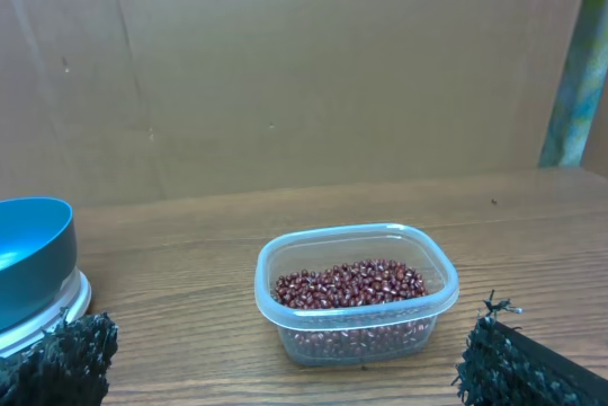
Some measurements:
(1) Would moving the gripper 21 inches in its pointing direction leave it still before the blue bowl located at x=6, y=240?
Solution: no
(2) Is the blue bowl to the gripper's left or to its right? Answer in a sentence.
Solution: Relative to the gripper, the blue bowl is on the left.
